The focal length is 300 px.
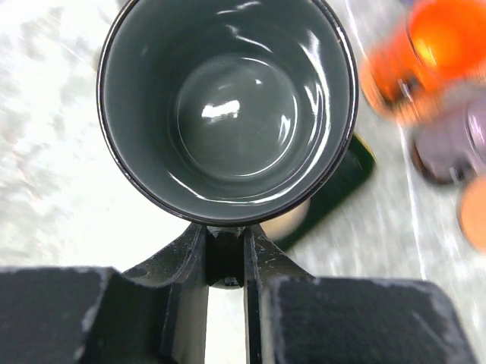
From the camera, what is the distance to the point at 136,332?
36 mm

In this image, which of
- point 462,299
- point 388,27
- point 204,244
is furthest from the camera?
point 388,27

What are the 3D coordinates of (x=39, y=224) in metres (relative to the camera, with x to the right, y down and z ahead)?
(-0.235, 0.047, 0.342)

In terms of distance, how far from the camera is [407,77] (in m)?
0.29

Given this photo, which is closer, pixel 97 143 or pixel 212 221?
pixel 212 221

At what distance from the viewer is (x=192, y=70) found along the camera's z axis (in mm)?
133

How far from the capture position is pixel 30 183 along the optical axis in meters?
0.35

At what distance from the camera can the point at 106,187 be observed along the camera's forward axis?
0.35 m

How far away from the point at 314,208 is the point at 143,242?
7.95 inches

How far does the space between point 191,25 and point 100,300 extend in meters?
0.11

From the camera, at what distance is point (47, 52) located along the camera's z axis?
36.2 cm

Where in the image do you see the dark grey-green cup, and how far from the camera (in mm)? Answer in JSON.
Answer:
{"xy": [229, 106], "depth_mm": 136}

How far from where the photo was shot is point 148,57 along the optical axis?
116mm

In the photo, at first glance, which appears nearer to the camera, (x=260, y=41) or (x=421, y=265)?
(x=260, y=41)

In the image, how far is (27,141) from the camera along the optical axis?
1.152 ft

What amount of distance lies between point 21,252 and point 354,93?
0.39 meters

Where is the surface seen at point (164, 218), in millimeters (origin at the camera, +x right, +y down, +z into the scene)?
(-90, 40, 345)

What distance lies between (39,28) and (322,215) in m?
0.41
